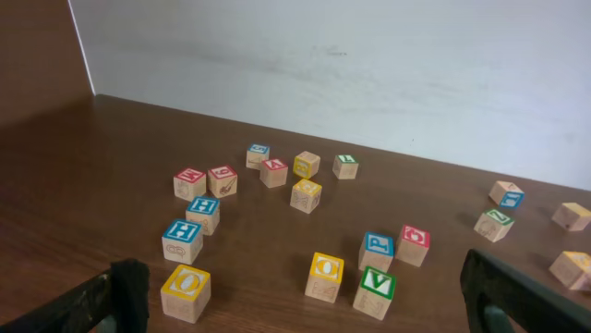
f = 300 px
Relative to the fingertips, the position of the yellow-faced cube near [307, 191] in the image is higher.
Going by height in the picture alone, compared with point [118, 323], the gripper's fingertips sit higher.
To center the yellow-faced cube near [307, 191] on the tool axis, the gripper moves 15 mm to the right and 131 mm down.
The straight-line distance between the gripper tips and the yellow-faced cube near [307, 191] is 302 mm.
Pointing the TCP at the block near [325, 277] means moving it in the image down.
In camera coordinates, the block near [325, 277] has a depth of 277 mm.
